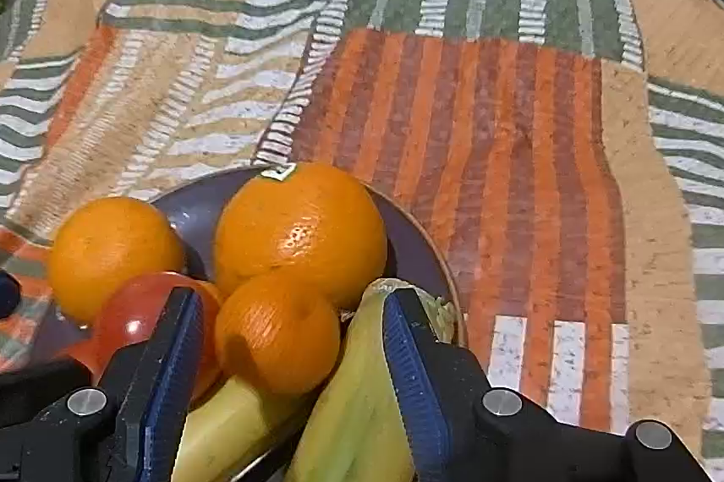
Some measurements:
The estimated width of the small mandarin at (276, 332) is 4cm.
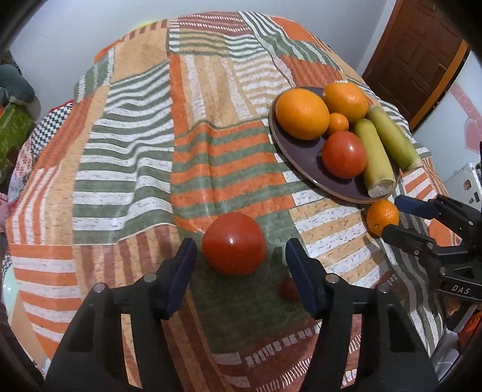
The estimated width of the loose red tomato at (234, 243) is 5cm.
